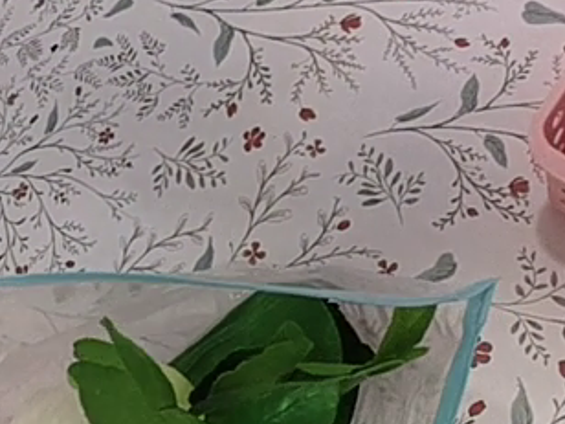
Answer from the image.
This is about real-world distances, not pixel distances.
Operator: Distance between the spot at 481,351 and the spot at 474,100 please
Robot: 0.15 m
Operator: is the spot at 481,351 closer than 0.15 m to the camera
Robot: Nope
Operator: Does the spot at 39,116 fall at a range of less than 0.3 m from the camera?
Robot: Nope
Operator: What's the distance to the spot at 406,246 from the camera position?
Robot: 0.35 m
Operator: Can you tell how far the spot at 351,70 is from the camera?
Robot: 0.40 m
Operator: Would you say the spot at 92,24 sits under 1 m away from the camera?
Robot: Yep
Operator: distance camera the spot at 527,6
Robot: 0.37 m
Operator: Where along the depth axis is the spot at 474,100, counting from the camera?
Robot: 0.36 m
